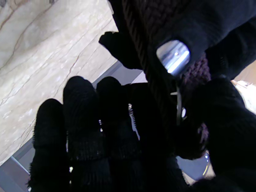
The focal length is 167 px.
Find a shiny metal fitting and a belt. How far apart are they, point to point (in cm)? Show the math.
Shiny metal fitting: pixel (173, 56), depth ~ 7.7 cm
Belt: pixel (195, 73), depth ~ 8.9 cm
Offset across the image ~ 1.6 cm
Depth offset = 8.9 - 7.7 = 1.2 cm
Straight-line distance = sqrt(offset across the image**2 + depth offset**2) = sqrt(1.6**2 + 1.2**2) = 2.0 cm
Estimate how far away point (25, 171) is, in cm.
37.4
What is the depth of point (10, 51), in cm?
18.6
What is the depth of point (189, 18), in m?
0.076
